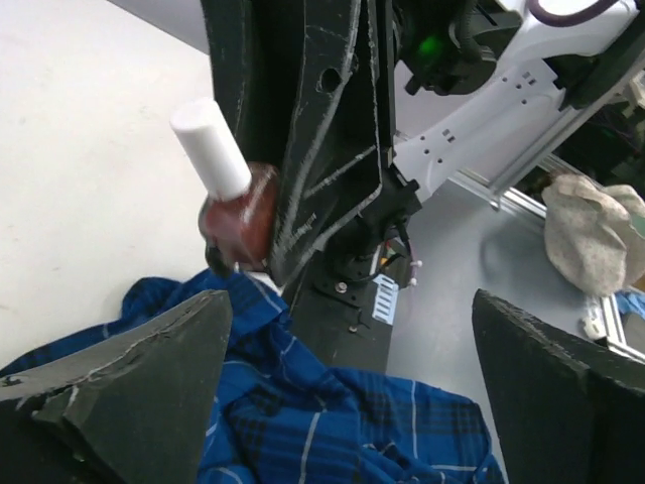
(1) If the picture were flipped upside down, would the white cap at column 199, row 123 be above the bottle at column 237, row 212?
Solution: no
(2) Would the white cap at column 199, row 123 survive a crop that discards the left half of the image?
Solution: no
